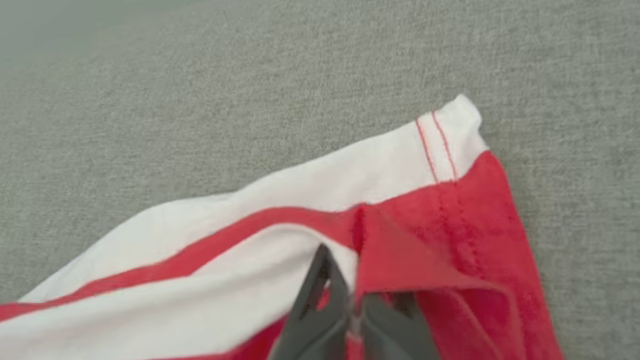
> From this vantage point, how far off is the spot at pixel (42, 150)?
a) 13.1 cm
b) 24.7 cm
b
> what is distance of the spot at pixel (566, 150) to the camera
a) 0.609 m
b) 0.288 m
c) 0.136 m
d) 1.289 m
c
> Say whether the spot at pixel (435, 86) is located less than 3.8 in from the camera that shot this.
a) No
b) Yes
a
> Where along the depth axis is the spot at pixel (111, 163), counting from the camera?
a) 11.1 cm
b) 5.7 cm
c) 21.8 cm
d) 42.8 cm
c
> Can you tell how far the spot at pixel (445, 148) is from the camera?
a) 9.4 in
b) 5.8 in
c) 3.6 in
b
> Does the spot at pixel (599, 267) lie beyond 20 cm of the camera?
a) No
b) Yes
a
